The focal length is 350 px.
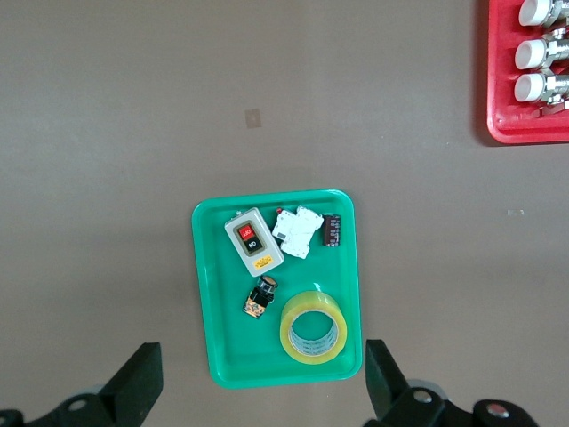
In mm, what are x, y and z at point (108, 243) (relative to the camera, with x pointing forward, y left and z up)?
(587, 306, -44)

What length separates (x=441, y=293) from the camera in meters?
0.608

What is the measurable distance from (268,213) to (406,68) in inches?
12.88

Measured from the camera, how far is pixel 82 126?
56.1 cm

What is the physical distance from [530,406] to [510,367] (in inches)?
3.42

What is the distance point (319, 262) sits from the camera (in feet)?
1.953

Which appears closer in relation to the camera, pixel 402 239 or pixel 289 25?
pixel 289 25

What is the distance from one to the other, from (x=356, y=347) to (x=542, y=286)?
35.1 cm

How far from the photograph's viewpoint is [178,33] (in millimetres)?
545

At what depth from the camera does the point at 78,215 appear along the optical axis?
58.1 cm

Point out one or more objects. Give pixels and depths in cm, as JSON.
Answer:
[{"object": "tape", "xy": [313, 328], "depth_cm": 61.2}]

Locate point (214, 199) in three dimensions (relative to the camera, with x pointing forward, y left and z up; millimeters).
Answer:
(562, 118, 29)

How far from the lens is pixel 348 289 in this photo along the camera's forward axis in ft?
1.952

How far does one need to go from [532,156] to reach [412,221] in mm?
232

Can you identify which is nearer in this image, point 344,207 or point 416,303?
point 344,207

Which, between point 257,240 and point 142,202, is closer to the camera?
point 257,240

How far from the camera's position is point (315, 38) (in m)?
0.549

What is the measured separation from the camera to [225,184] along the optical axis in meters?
0.577
